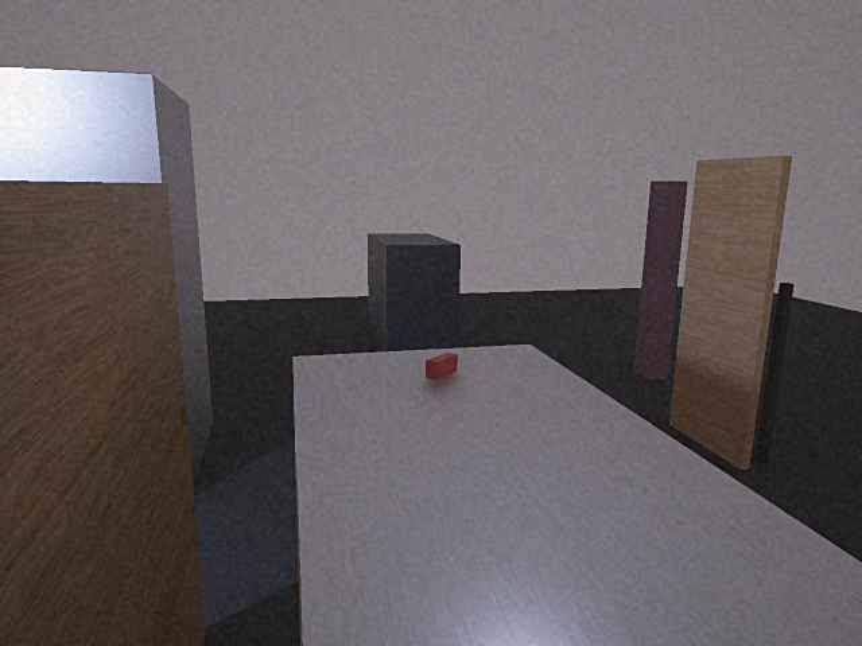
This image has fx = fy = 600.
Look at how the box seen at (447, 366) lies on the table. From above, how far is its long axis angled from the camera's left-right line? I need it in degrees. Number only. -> 54
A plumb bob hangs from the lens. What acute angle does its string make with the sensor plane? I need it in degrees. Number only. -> 13
